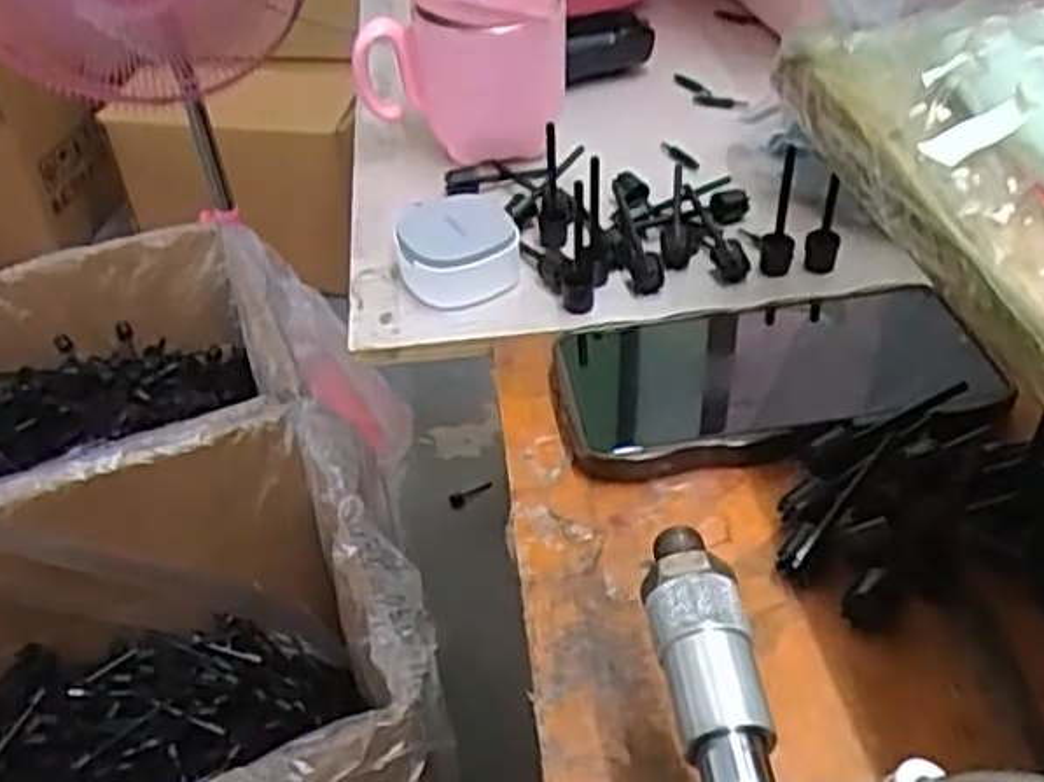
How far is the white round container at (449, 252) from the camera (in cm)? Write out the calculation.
Edges: (395, 252), (520, 252)
Physical size ~ 5.9 cm
Size in pixels = 520 - 395 = 125 px
Focal length ~ 1010 px
Depth = focal length * physical size / size in pixels = 1010 * 5.9 / 125 = 47.7 cm
